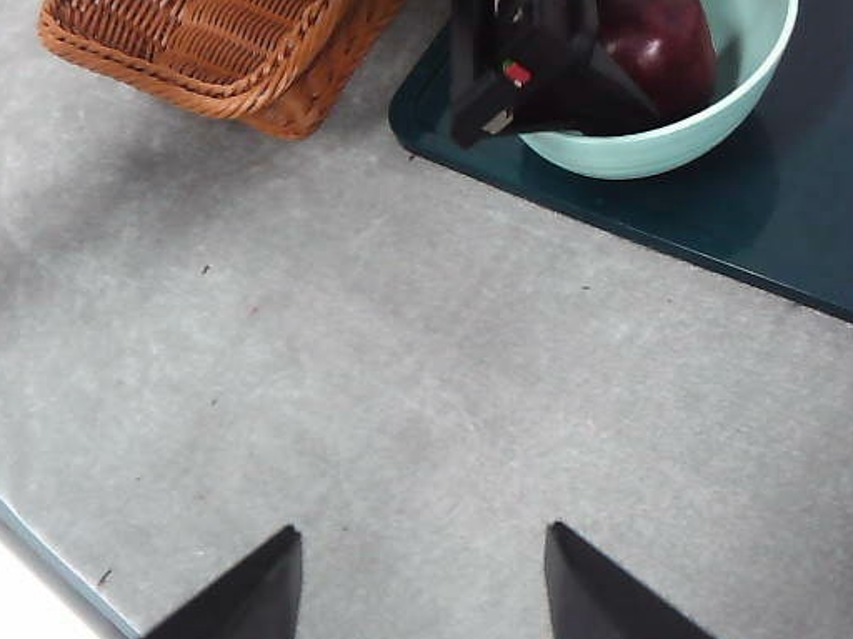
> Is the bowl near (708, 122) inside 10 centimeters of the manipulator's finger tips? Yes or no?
No.
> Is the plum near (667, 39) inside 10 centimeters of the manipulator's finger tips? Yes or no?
No.
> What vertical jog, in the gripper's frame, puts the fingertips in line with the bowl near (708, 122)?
Up: 5.7 centimeters.
